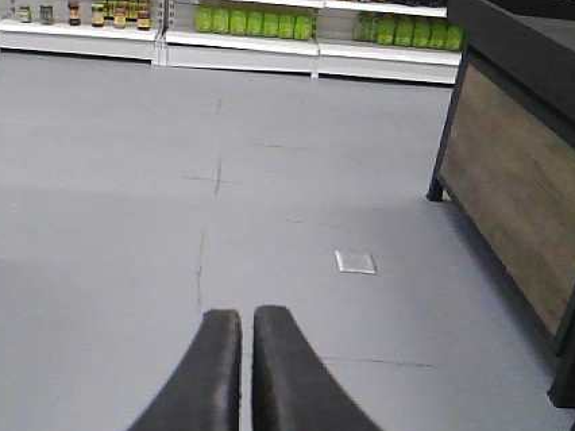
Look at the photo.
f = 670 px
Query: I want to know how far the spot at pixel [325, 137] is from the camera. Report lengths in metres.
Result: 3.04 meters.
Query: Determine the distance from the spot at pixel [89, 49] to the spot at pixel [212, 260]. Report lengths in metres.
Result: 2.30 meters.
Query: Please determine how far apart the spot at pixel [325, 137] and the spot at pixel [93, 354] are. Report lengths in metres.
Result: 1.76 meters.
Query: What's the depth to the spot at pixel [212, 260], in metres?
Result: 1.99 meters.
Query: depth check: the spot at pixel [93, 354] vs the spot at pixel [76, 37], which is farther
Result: The spot at pixel [76, 37].
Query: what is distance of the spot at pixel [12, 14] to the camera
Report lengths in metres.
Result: 3.92 meters.
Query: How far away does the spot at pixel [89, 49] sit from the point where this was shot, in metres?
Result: 3.79 meters.
